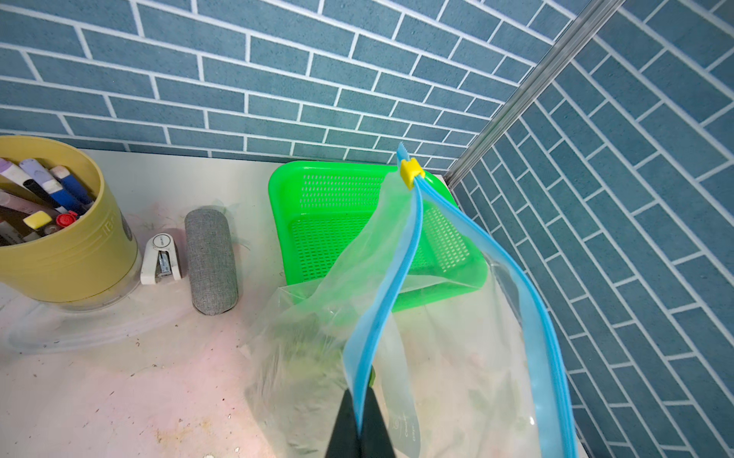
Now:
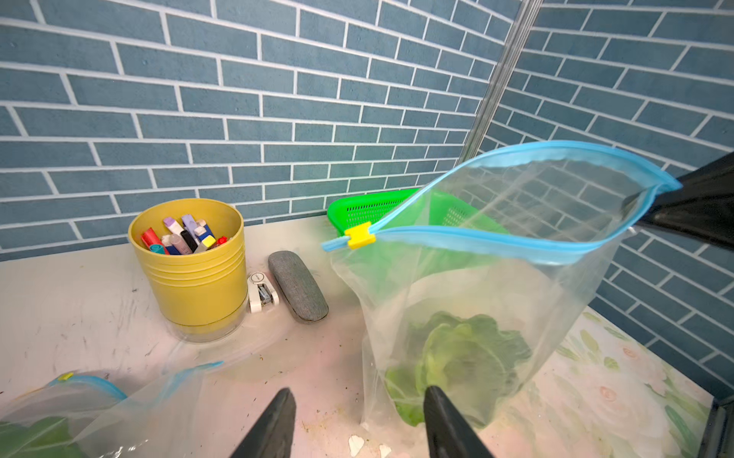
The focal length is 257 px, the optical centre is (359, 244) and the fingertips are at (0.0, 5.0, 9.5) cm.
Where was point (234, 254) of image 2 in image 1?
[91, 235]
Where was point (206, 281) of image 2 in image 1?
[47, 269]
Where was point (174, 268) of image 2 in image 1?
out of view
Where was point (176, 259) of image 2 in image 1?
out of view
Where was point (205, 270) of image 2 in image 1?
[39, 260]
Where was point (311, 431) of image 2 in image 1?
[164, 442]
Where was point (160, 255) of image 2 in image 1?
out of view
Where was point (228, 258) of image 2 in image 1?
[79, 243]
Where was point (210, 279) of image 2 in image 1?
[52, 267]
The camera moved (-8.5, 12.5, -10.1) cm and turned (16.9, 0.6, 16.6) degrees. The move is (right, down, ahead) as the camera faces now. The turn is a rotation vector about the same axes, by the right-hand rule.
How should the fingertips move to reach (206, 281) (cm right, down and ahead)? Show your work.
In image 1: (47, 269)
Lens distortion: small
Without the rotation = (47, 269) rotated by (-16.9, -0.6, -16.6) degrees = (31, 457)
Shift in y = 457 - 281 = 176 px
Pixels from centre = 457 - 244 = 213 px
Depth = (focal length * move down - pixels from centre * move ahead) / shift = (257 * 12.5 - 213 * (-10.1)) / 176 = (3212.5 - (-2151.3)) / 176 = 5363.8 / 176 = 30.5 cm
Right of the camera ≈ -18.0 cm
Down from the camera ≈ 4.0 cm
Offset = (right, down, depth) - fingertips = (-18.0, 4.0, 30.5) - (0.0, 5.0, 9.5) = (-18.0, -1.0, 21.0) cm
Would closing now pinch that exact spot? no
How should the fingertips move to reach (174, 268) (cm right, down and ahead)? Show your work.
In image 1: out of view, so can't triangulate
Depth ≈ 27.2 cm
Right of the camera ≈ -19.5 cm
Down from the camera ≈ 2.2 cm
Offset = (right, down, depth) - fingertips = (-19.5, 2.2, 27.2) - (0.0, 5.0, 9.5) = (-19.5, -2.8, 17.7) cm
Would closing now pinch that exact spot? no
